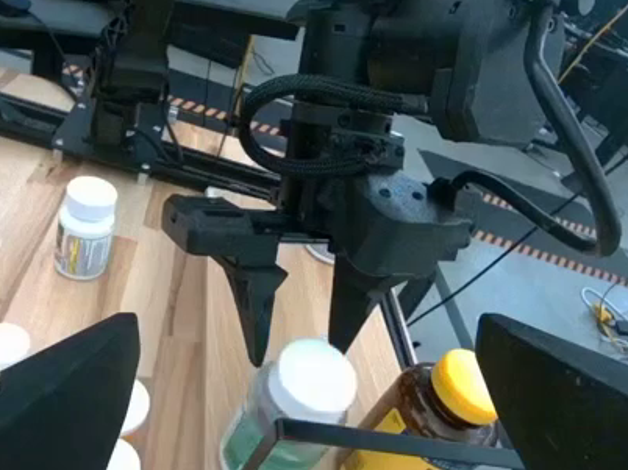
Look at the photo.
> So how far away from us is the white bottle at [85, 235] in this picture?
18.5 inches
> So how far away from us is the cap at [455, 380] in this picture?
12.2 inches
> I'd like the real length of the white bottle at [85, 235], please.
4.0 inches
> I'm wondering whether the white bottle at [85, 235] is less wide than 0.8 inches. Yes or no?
no
